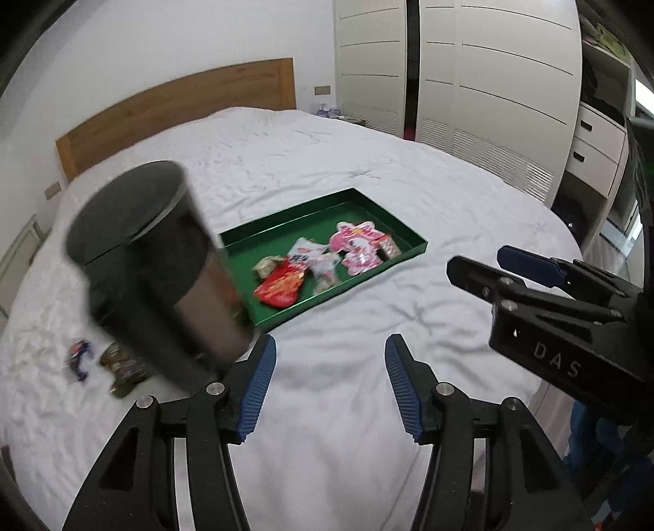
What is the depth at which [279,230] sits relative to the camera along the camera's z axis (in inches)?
18.68

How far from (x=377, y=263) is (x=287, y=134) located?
96.3cm

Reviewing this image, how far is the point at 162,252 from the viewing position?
0.486 feet

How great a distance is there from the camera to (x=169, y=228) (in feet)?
0.485

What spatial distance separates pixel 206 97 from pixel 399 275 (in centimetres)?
179.3

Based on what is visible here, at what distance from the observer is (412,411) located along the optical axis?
0.069 meters

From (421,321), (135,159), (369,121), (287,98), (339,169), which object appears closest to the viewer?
(421,321)

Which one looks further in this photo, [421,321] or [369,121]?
[369,121]

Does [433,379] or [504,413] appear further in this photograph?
[433,379]

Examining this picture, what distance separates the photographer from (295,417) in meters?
0.226

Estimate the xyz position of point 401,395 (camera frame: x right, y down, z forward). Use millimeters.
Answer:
(27, 44, 83)

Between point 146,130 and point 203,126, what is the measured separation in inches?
19.39

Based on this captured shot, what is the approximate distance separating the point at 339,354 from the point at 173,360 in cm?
17.8

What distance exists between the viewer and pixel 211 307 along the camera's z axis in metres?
0.224

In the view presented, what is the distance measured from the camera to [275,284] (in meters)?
0.368

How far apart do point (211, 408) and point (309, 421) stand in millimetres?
192

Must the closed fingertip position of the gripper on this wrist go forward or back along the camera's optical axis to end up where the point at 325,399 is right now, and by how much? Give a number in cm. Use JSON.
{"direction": "forward", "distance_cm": 10.9}

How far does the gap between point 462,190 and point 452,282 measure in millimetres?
560

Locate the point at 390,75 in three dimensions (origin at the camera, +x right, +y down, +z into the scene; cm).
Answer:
(45.4, -145.2, 136.0)

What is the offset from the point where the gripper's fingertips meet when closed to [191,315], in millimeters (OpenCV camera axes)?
(-122, 1, 68)

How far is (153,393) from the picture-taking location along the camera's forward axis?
23.6 centimetres

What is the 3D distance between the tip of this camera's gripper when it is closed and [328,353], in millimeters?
157

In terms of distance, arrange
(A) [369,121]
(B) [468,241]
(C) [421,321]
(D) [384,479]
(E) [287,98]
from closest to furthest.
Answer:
1. (D) [384,479]
2. (C) [421,321]
3. (B) [468,241]
4. (E) [287,98]
5. (A) [369,121]

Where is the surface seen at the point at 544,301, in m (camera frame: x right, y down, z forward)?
(0.092, 0.011, 0.077)

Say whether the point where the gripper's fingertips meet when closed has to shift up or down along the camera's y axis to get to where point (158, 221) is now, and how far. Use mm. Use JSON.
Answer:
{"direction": "up", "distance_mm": 70}

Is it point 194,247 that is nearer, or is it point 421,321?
point 194,247

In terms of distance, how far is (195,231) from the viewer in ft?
0.604
